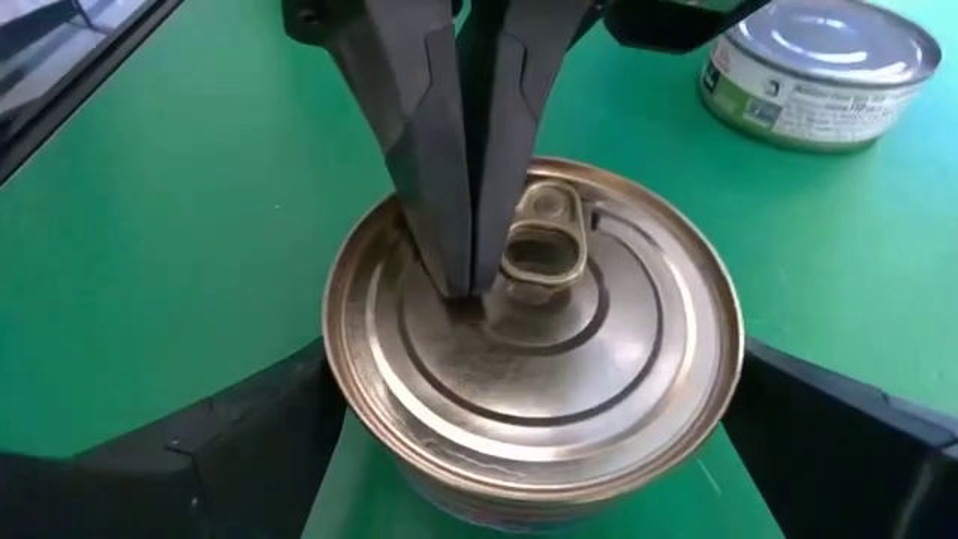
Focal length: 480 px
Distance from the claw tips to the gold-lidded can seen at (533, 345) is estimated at 1.7 centimeters.
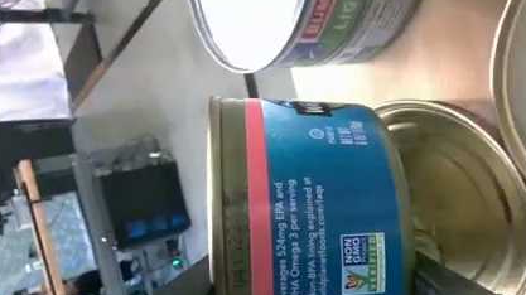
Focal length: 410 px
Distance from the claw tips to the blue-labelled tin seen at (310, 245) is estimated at 3.0 centimeters.
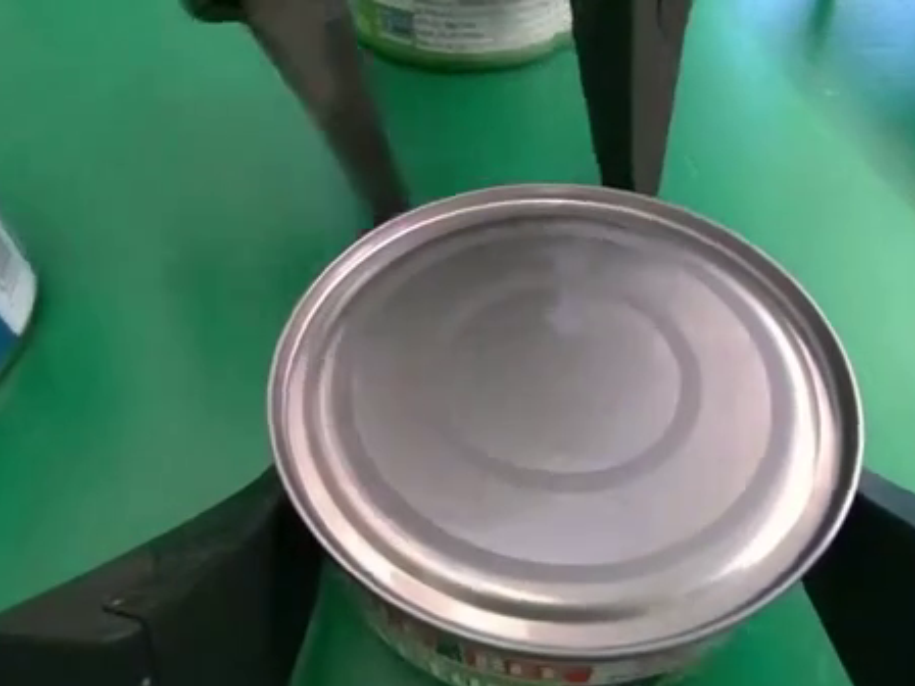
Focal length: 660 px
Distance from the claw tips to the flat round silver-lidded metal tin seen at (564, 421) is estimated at 2.4 centimeters.
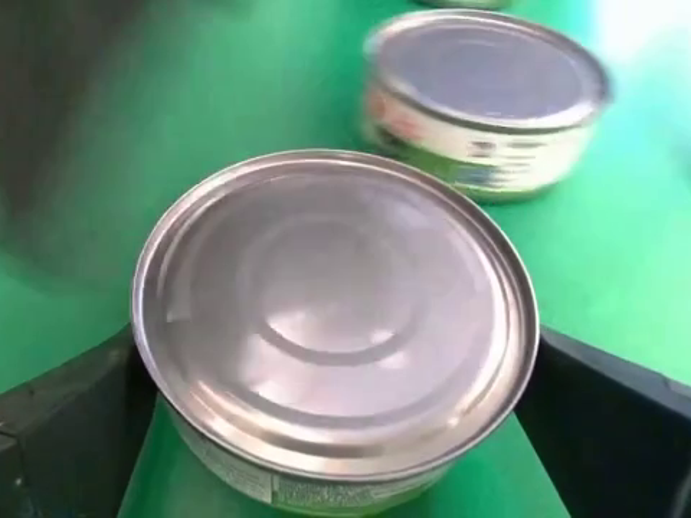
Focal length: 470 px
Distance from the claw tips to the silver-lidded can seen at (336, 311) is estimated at 1.6 centimeters.
